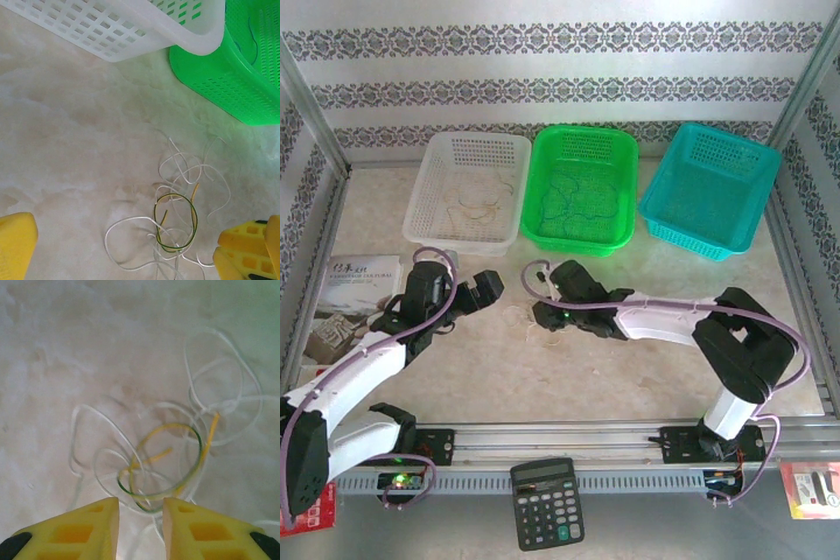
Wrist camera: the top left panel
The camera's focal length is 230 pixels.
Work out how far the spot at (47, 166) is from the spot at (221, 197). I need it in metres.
0.217 metres.

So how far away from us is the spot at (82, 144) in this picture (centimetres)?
19.8 centimetres.

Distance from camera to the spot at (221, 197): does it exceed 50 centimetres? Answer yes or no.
No.

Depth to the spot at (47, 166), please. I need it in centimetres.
17.9 centimetres.

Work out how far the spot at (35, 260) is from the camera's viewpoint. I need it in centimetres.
16.0 centimetres.

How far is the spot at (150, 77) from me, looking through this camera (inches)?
10.3 inches.

